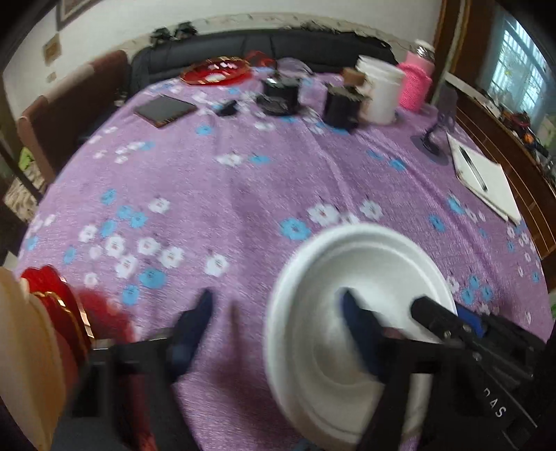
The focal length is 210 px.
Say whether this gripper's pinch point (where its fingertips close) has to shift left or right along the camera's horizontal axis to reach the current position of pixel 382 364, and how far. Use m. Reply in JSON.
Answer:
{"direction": "right", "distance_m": 0.041}

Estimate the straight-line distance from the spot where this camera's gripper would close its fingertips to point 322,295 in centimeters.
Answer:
2.9

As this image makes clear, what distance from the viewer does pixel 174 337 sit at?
7.3 cm

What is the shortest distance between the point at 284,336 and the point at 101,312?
15.8 cm

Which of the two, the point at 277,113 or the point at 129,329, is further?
the point at 277,113

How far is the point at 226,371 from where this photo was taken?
114 millimetres

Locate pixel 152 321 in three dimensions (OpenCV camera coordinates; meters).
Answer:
(-0.091, 0.064, 0.126)

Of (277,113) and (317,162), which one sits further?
(277,113)

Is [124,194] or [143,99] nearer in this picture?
[124,194]

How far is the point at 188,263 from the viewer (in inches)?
6.10

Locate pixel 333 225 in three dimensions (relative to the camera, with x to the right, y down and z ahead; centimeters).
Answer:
(4.8, -0.7, 17.9)

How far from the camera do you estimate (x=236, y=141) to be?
243mm

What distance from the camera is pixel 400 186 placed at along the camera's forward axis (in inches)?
8.44

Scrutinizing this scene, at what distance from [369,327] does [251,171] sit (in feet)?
0.590

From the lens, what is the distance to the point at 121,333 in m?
0.117

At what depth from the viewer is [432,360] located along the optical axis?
0.054 metres

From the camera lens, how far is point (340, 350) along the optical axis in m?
0.120

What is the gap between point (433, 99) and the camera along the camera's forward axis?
98.2 centimetres

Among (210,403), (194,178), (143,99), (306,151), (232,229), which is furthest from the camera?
(143,99)

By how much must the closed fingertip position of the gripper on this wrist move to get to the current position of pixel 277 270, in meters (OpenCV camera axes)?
(0.000, -0.008, 0.025)

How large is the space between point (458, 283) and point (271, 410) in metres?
0.203

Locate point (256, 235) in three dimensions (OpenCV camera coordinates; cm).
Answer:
(-1.7, 0.2, 17.1)

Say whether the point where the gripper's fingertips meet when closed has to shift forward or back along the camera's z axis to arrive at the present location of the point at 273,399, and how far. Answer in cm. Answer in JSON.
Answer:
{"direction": "back", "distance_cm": 2.5}

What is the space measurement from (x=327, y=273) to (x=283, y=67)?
0.311 meters

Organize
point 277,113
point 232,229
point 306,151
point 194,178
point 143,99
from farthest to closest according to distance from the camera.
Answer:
point 143,99
point 277,113
point 306,151
point 194,178
point 232,229

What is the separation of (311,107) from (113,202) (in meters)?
0.323

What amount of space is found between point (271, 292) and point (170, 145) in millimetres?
229
